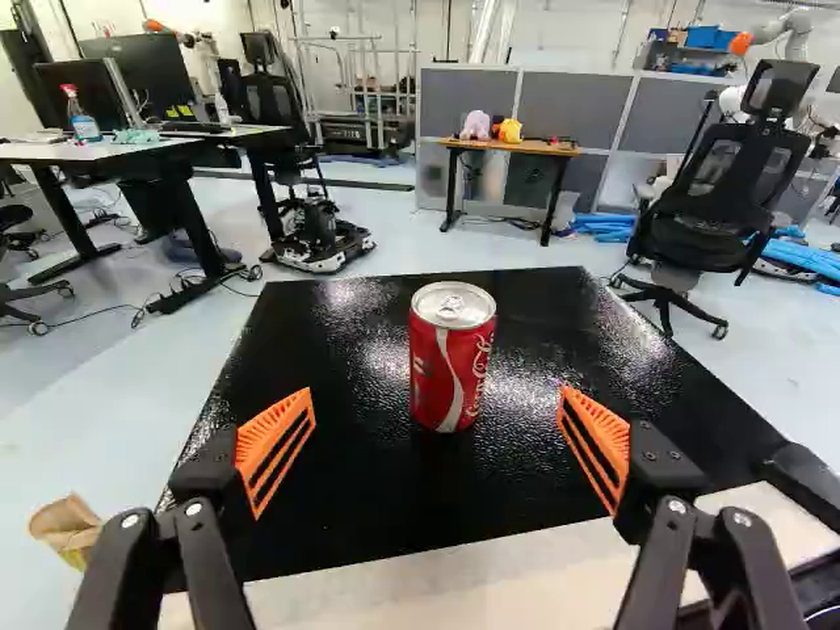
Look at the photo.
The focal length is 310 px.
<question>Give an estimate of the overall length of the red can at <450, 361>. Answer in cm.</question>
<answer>It comes to about 11.5 centimeters.</answer>
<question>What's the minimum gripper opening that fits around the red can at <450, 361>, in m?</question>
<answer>My estimate is 0.053 meters.</answer>
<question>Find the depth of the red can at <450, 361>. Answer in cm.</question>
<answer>The red can at <450, 361> sits about 20.1 centimeters away.</answer>
